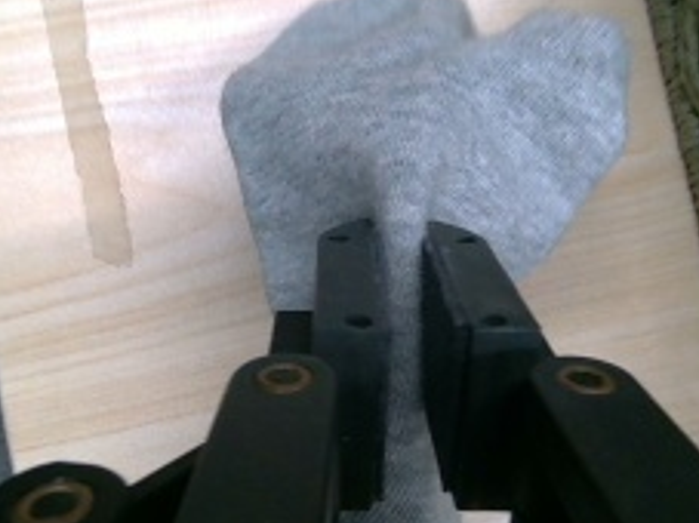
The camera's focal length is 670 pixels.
The depth of the point at <549, 210> is fifteen centimetres.
The distance from the camera to the point at <60, 127> is sixteen centimetres.
The distance from the camera to the point at <691, 7> is sixteen centimetres.
